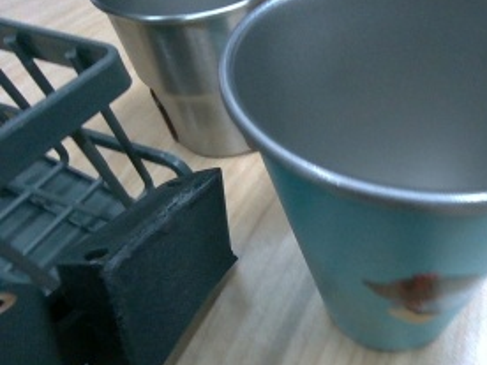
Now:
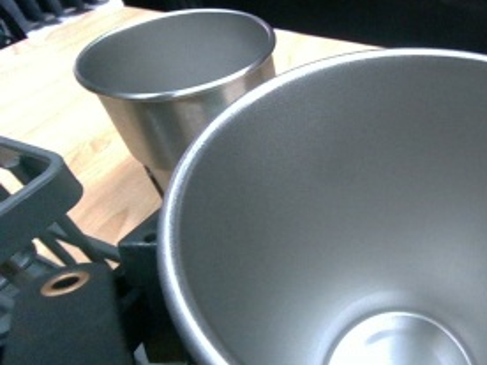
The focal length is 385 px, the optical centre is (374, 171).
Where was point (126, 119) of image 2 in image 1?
[138, 41]
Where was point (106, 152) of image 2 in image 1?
hidden
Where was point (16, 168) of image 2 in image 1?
[75, 58]
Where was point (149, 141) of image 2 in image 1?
[161, 65]
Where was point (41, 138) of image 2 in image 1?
hidden
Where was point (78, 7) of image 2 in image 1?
out of view
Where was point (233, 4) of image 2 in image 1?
out of view
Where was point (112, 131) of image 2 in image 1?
hidden
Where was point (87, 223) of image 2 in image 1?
hidden
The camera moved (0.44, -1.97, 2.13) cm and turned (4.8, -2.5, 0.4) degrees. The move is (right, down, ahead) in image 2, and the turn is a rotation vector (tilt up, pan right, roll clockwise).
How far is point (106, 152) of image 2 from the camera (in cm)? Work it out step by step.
Same point in image 1: hidden, so can't triangulate
Estimated depth ~ 24.0 cm
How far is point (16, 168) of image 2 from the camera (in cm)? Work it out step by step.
Same point in image 1: (75, 58)
Lens distortion: small
With the camera's turn undone = (75, 58) rotated by (-4.8, 2.5, -0.4) degrees = (106, 97)
Shift in x = 106 - 16 = 90 px
Pixels from centre = 106 - 374 = -268 px
Depth = (focal length * move right - pixels from centre * move ahead) / shift = (385 * 0.44 - (-268) * 2.13) / 90 = (169.4 - (-570.84)) / 90 = 740.24 / 90 = 8.2 cm
